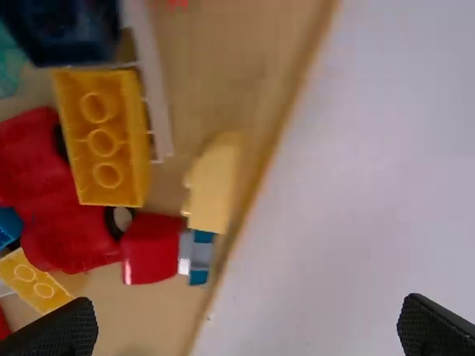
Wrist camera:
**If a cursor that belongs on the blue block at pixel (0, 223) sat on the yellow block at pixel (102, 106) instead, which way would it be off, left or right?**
Right.

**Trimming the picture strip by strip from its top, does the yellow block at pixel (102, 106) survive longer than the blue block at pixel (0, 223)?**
No.

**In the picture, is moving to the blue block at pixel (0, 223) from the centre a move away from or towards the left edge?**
Towards.

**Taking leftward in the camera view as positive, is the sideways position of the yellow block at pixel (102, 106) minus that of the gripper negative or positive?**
Positive.

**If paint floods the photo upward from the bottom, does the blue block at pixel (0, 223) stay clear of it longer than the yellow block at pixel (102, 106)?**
No.

